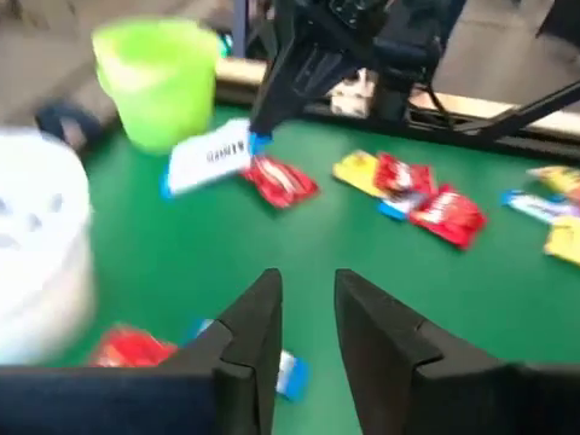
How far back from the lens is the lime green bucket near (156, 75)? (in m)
I'd say 0.417 metres.
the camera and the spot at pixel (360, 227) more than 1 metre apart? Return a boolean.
False
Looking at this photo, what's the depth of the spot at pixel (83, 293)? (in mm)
I'd say 293 millimetres.
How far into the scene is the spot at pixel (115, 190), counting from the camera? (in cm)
43.7 centimetres.
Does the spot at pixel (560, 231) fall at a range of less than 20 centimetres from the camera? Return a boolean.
False
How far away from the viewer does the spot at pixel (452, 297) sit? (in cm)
It's about 37.1 centimetres away.
